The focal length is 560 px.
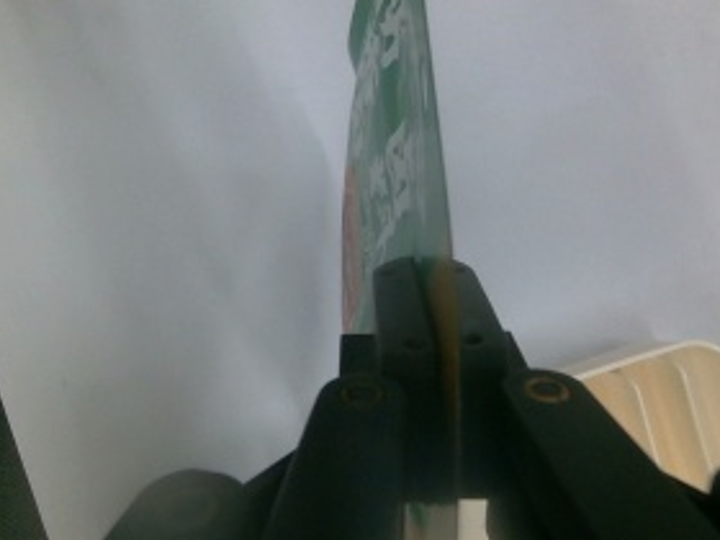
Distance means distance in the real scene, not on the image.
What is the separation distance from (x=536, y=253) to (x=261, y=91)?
0.614ft

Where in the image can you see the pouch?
(399, 155)

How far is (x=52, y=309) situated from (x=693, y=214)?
0.383 metres

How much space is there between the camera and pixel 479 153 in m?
0.329

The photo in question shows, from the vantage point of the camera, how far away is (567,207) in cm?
33.1

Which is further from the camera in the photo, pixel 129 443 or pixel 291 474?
pixel 129 443

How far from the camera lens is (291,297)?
0.326 meters

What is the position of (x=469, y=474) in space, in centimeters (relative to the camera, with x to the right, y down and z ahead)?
(1.5, 2.9, 7.8)

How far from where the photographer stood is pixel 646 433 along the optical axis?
0.954 feet

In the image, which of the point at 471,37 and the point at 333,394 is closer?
the point at 333,394

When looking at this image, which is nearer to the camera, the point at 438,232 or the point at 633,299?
the point at 438,232

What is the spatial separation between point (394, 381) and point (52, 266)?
30.7 cm

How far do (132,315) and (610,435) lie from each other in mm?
306

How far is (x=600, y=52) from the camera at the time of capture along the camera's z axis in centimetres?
33.0

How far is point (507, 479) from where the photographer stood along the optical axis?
74 millimetres

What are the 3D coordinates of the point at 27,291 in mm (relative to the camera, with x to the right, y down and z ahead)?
(-191, 13, 323)

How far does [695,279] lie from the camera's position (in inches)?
13.18

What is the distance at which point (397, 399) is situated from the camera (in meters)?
0.072
